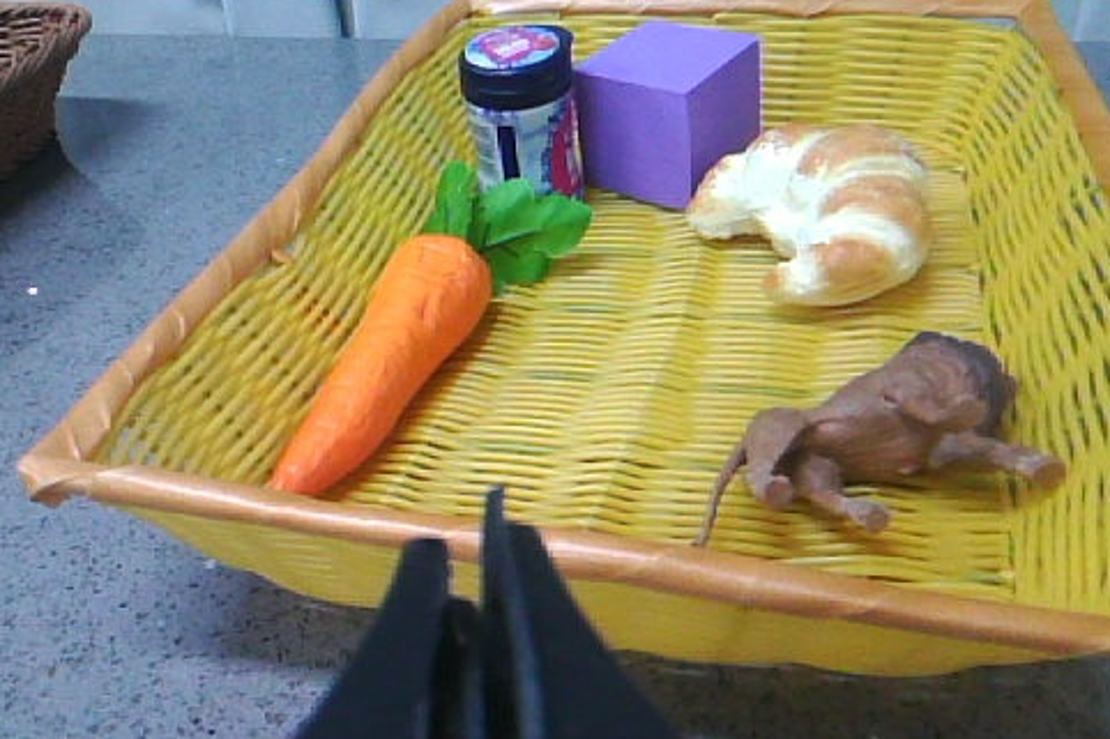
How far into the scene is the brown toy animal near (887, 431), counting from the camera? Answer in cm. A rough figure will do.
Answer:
Approximately 34 cm.
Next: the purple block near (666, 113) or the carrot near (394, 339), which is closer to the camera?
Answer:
The carrot.
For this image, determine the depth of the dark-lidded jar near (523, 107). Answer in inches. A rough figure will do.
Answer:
Approximately 18 in.
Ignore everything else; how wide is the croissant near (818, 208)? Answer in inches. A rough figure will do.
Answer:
Approximately 4 in.
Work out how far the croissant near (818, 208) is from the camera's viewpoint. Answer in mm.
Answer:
Approximately 438 mm.
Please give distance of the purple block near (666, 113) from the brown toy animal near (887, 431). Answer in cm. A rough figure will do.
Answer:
Approximately 19 cm.
